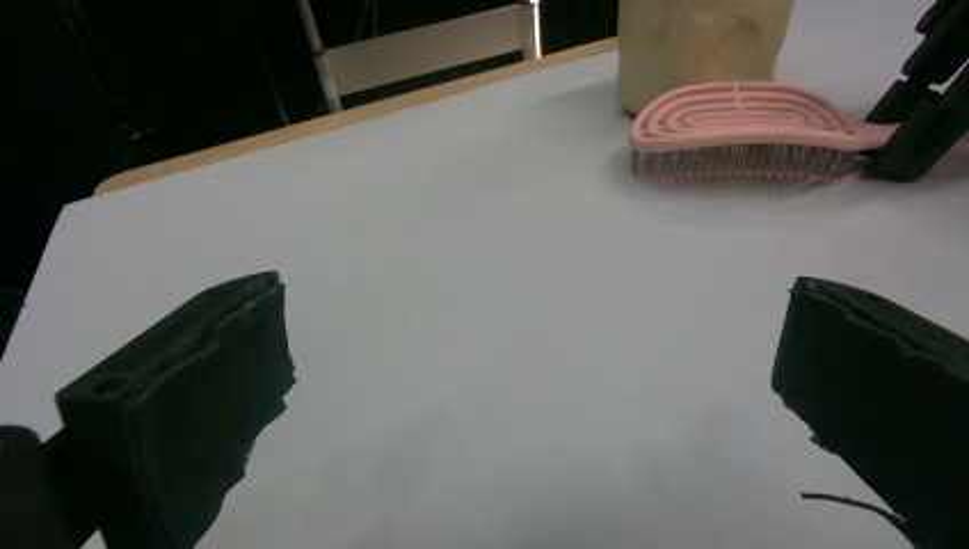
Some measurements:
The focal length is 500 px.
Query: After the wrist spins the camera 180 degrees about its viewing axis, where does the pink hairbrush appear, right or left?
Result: Left.
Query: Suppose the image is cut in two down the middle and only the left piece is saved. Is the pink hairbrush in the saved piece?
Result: No.
